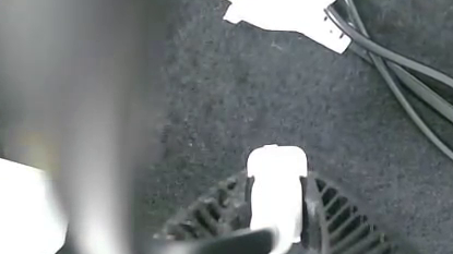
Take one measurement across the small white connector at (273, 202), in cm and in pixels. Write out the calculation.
True size ~ 1.3 cm
Edges: (251, 202), (302, 202)
Apparent size = 302 - 251 = 51 px
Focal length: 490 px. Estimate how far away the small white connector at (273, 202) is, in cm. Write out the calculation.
Distance from the camera = focal length * true size / apparent size = 490 * 1.3 / 51 = 12.5 cm
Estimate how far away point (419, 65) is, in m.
0.155
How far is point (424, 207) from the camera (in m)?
0.177
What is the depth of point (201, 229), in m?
0.105
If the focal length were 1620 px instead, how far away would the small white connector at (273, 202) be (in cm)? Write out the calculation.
Distance from the camera = focal length * true size / apparent size = 1620 * 1.3 / 51 = 41.3 cm
